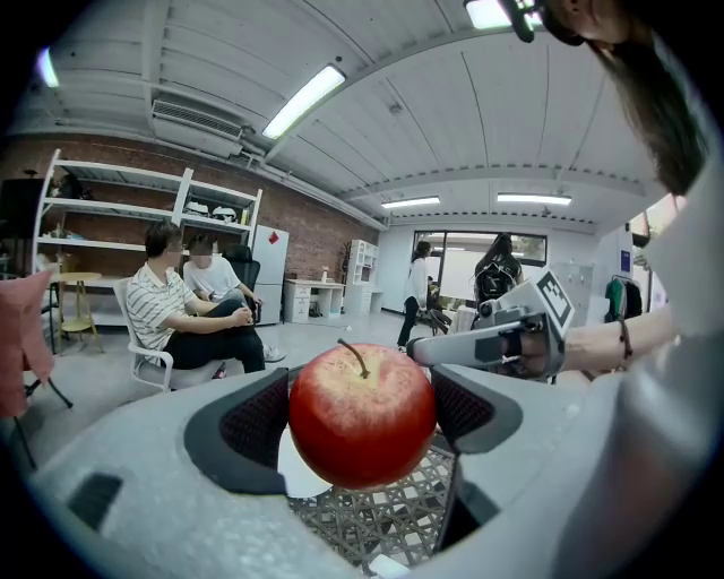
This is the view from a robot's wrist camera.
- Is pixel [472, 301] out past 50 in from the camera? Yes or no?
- yes
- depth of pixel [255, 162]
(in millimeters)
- 2094 mm
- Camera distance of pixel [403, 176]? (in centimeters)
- 279.7 cm
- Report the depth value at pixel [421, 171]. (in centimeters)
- 252.2 cm
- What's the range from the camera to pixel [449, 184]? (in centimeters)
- 275.9 cm
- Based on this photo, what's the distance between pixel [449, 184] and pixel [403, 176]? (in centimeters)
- 90.5 cm
